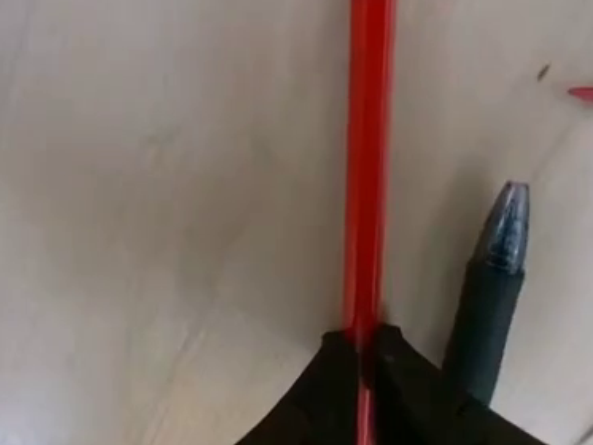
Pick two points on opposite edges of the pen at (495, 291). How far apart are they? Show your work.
Physical size ≈ 1.0 cm
Edges: (464, 283), (517, 297)
Size in pixels = √((517 − 464)² + (297 − 283)²) = 55 px
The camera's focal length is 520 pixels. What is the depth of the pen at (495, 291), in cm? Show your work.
Depth = focal length × physical size / size in pixels = 520 × 1.0 / 55 = 9.5 cm
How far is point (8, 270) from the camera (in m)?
0.093
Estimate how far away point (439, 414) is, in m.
0.068
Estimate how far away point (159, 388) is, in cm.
10.5
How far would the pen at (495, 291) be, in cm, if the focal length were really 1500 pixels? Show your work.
Depth = focal length × physical size / size in pixels = 1500 × 1.0 / 55 = 27.3 cm
